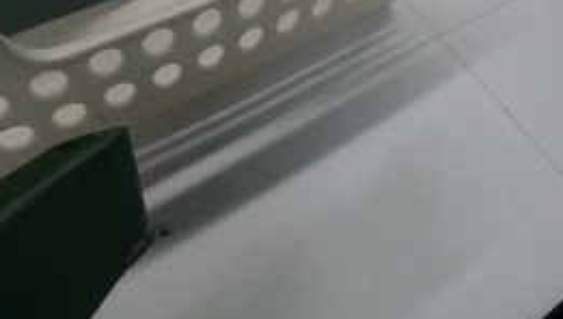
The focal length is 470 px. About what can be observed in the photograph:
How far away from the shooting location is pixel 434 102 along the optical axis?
0.18 m

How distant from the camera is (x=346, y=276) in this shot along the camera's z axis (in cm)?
14.4

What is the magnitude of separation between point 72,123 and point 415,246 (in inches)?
4.36

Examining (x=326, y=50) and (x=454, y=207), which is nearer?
(x=454, y=207)

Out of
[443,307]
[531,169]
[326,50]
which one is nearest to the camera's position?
[443,307]

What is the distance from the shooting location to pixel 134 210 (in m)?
0.09

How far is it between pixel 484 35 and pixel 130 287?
0.17 metres

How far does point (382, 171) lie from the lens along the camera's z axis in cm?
16.2

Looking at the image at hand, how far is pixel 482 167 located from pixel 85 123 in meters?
0.13

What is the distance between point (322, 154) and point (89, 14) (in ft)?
0.33

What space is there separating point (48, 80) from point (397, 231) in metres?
0.11

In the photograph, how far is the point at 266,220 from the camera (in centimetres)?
15.2

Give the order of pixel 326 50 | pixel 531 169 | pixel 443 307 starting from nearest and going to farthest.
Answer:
1. pixel 443 307
2. pixel 531 169
3. pixel 326 50

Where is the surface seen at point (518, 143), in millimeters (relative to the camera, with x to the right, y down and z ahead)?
(91, -6, 170)

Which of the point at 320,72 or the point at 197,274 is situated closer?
the point at 197,274

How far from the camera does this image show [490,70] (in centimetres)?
18.6

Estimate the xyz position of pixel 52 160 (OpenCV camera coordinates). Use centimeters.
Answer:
(-3.5, 0.0, 7.6)

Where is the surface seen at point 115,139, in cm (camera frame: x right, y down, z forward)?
(-2.8, -0.3, 8.4)

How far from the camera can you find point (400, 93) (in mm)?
178

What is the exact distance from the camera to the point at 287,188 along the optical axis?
15.7 cm

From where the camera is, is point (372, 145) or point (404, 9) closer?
point (372, 145)

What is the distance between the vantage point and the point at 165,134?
0.17 meters

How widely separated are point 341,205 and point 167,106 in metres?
0.07
